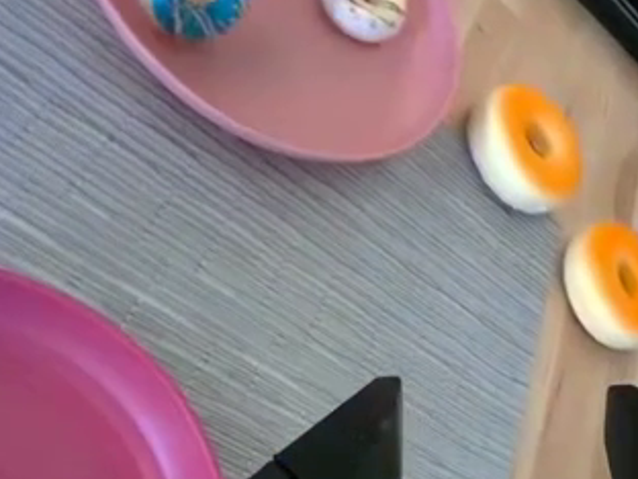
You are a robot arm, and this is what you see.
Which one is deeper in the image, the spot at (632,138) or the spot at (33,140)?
spot at (632,138)
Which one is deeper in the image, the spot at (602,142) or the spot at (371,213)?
spot at (602,142)
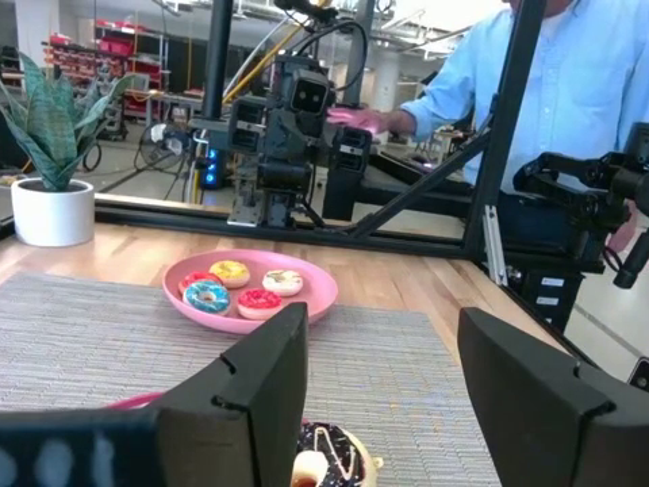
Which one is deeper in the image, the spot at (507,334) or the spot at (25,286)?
spot at (25,286)
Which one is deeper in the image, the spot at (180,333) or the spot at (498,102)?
spot at (498,102)
